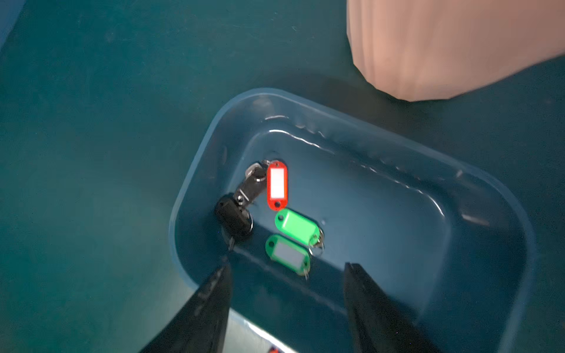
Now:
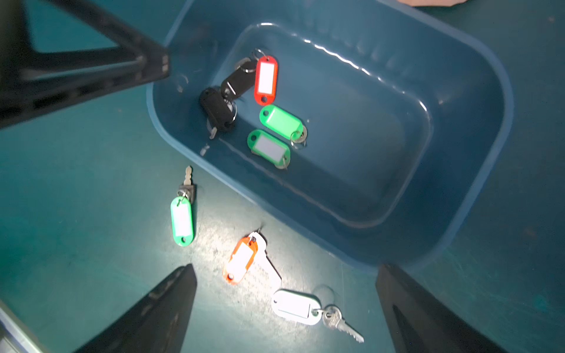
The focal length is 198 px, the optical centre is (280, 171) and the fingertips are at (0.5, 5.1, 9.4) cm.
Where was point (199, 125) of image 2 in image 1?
[216, 237]
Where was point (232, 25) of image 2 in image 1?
[241, 133]
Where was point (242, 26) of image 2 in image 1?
[250, 133]
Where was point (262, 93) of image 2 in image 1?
[275, 199]
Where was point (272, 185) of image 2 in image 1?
[295, 297]
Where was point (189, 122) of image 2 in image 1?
[205, 237]
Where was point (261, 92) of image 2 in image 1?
[274, 198]
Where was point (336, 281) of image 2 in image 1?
out of view
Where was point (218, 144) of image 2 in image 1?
[237, 256]
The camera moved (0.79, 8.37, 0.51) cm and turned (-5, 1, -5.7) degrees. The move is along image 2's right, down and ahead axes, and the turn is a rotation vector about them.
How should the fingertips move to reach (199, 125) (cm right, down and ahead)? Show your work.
Same point in image 1: (216, 237)
Lens distortion: small, but non-square pixels can throw off triangulation
Depth by eye: about 20.4 cm
Right of the camera: about -8.4 cm
Down from the camera: about -4.4 cm
From the fingertips = (right, down, depth) - fingertips = (-8.4, -4.4, 20.4) - (0.5, 5.1, 9.4) = (-8.9, -9.5, 11.0) cm
Between the fingers? no
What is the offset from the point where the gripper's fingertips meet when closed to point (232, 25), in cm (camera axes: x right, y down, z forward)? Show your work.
Same point in image 1: (241, 133)
Lens distortion: small, but non-square pixels can throw off triangulation
Depth by eye: about 19.9 cm
Right of the camera: about -4.8 cm
Down from the camera: about -13.6 cm
From the fingertips = (right, down, depth) - fingertips = (-4.8, -13.6, 19.9) - (0.5, 5.1, 9.4) = (-5.3, -18.7, 10.5) cm
Between the fingers? no
